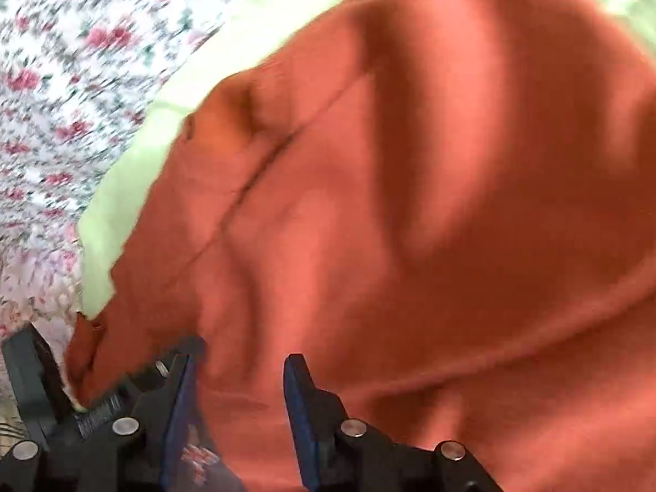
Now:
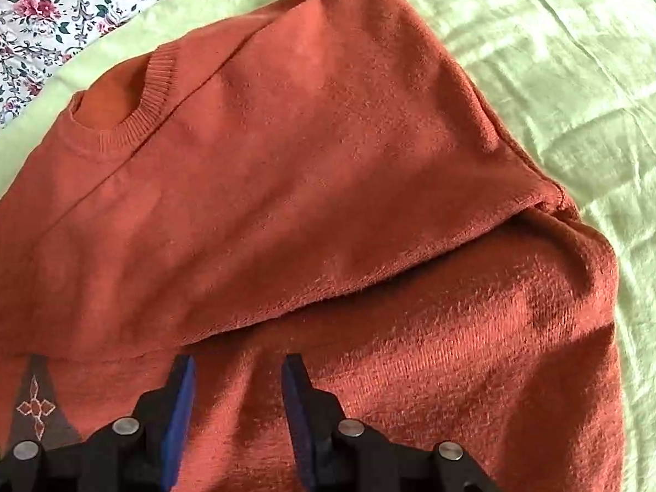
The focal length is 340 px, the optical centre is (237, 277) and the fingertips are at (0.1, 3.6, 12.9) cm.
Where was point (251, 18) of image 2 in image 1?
[356, 5]
